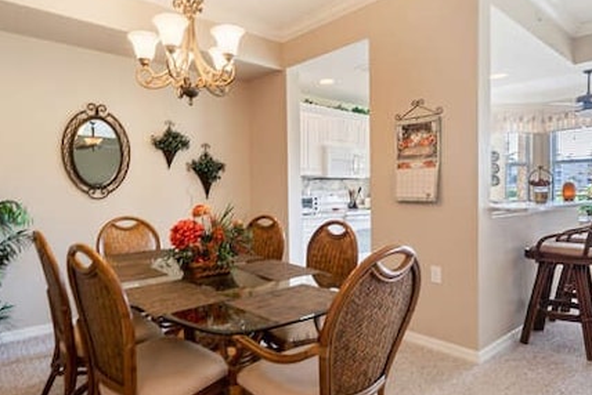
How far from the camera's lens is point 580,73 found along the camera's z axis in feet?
17.4

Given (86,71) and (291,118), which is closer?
(86,71)

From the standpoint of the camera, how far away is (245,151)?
182 inches

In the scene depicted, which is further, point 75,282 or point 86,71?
point 86,71

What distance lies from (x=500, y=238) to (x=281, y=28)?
107 inches

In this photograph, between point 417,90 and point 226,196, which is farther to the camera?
point 226,196

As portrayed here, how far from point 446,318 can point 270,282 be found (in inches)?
64.4

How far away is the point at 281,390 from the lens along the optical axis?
1572mm

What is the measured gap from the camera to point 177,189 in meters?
4.02

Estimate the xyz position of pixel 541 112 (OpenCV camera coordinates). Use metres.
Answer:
(3.77, -1.35, 6.87)

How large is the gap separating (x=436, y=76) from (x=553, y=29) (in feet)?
6.18

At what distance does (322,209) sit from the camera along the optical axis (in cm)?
590

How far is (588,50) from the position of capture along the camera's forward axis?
14.8 ft

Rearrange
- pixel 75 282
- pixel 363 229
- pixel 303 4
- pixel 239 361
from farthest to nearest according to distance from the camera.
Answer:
pixel 363 229 → pixel 303 4 → pixel 239 361 → pixel 75 282

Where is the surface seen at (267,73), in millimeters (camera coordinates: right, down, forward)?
(-325, -1358, 4388)

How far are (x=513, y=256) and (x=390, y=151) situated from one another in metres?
1.20

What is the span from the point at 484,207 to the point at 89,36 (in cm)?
324

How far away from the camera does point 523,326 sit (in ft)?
11.2

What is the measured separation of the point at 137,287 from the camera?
191cm

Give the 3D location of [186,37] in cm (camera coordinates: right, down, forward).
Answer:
(-72, -104, 252)

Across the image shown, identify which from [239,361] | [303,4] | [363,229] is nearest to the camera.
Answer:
[239,361]

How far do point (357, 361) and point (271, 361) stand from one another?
0.97ft

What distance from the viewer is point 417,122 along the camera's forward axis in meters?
3.18
